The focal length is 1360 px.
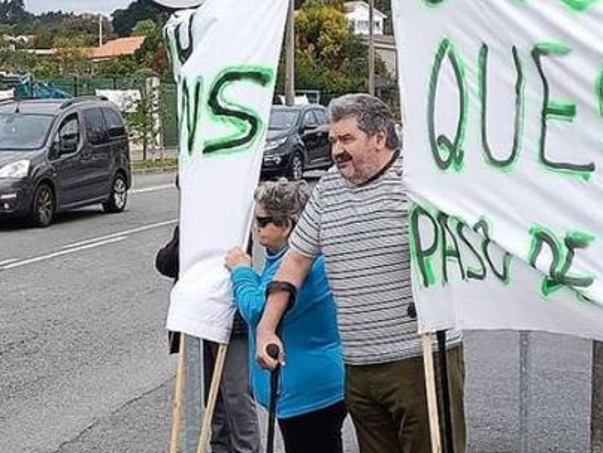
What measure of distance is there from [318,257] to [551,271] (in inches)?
37.2

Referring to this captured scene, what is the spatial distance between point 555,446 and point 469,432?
492 mm

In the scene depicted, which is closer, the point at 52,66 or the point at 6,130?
the point at 6,130

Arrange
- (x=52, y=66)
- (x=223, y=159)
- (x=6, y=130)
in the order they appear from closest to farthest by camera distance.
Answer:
(x=223, y=159), (x=6, y=130), (x=52, y=66)

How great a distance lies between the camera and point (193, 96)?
19.1ft

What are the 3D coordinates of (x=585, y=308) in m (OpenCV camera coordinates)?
(0.83, 0.24, 4.20)

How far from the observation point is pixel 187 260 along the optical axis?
5.78m

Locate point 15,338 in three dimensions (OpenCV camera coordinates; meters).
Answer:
(-2.31, 0.91, 10.85)

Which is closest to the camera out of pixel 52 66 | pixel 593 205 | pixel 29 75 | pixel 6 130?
pixel 593 205

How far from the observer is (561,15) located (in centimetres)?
421

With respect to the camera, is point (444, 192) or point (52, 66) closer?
point (444, 192)

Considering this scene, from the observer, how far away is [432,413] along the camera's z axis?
4.28 meters

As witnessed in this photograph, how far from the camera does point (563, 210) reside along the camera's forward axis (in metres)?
4.24

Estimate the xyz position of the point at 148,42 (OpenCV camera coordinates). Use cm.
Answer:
(-762, -916, 6779)

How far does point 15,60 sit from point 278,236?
64329 millimetres

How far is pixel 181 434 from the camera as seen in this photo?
715 centimetres

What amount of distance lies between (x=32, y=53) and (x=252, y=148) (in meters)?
72.0

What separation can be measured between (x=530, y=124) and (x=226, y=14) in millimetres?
1841

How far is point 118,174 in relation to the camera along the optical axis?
22.4 metres

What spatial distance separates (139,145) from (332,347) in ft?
124

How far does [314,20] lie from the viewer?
2691 inches

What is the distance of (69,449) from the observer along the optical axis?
7574 millimetres

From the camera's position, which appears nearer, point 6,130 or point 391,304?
point 391,304
